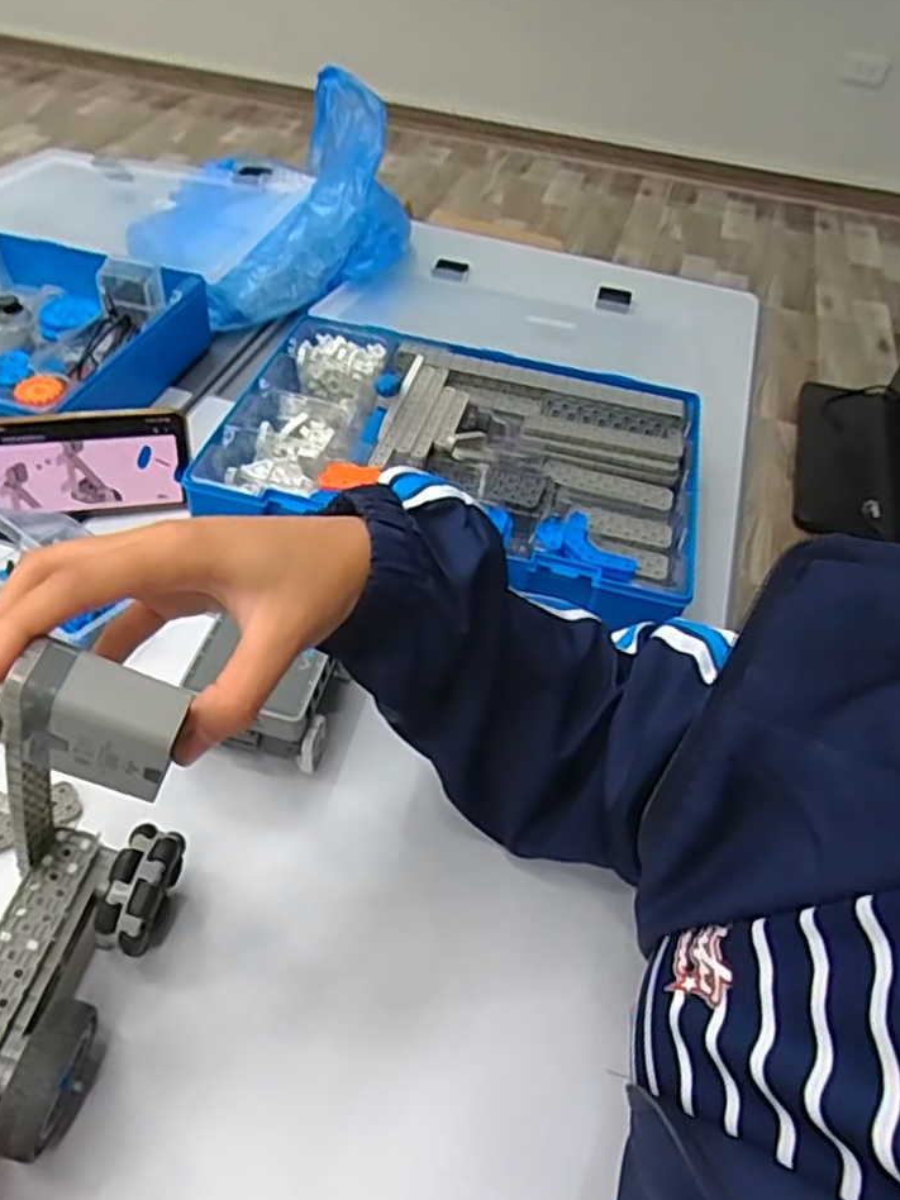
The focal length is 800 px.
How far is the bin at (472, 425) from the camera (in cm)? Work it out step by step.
Endpoints: (199, 448), (695, 571)
True span ≈ 40.5 cm
Span in pixels = √((695 − 199)² + (571 − 448)²) = 511 px
Distance = focal length × true span / span in pixels = 800 × 40.5 / 511 = 63.4 cm
